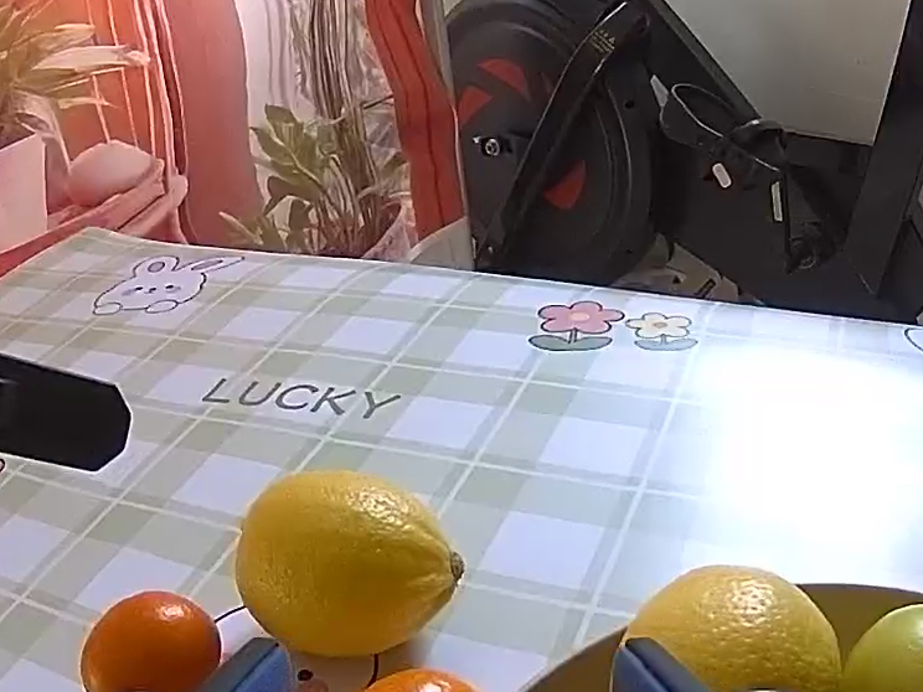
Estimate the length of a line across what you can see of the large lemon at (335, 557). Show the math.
Real span: about 5.8 cm
Edges: (266, 489), (413, 635)
Span in the image = sqrt((413 - 266)^2 + (635 - 489)^2) = 207 px
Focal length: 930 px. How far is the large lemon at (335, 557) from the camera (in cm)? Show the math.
Depth = focal length * real span / span in the image = 930 * 5.8 / 207 = 26.1 cm
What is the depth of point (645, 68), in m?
1.081
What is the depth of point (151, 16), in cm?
72.8
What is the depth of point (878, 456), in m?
0.318
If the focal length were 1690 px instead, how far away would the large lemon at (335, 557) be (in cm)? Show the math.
Depth = focal length * real span / span in the image = 1690 * 5.8 / 207 = 47.4 cm
